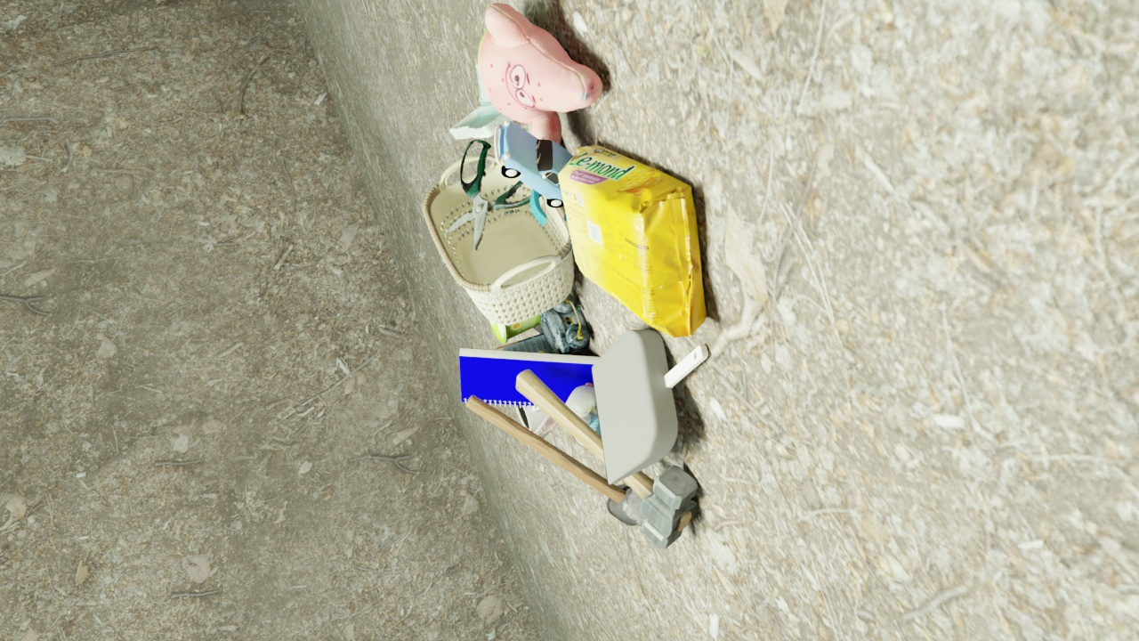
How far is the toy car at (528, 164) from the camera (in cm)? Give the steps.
Edges: (500, 126), (560, 206)
Real size across the view ≈ 11.8 cm
Size in pixels = √((560 - 500)² + (206 - 126)²) = 100 px
Focal length ≈ 820 px
Depth = focal length · real size / size in pixels = 820 · 11.8 / 100 = 96.8 cm
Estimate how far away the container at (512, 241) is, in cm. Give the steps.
Edges: (446, 169), (556, 305)
Real size across the view ≈ 25.4 cm
Size in pixels = √((556 - 446)² + (305 - 169)²) = 175 px
Depth = focal length · real size / size in pixels = 820 · 25.4 / 175 = 119.0 cm
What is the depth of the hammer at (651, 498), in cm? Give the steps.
Edges: (516, 387), (691, 519)
Real size across the view ≈ 30.3 cm
Size in pixels = √((691 - 516)² + (519 - 387)²) = 219 px
Depth = focal length · real size / size in pixels = 820 · 30.3 / 219 = 113.5 cm
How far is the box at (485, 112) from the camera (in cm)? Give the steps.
Edges: (478, 65), (449, 132)
Real size across the view ≈ 10.9 cm
Size in pixels = √((478 - 449)² + (132 - 65)²) = 73 px
Depth = focal length · real size / size in pixels = 820 · 10.9 / 73 = 122.4 cm
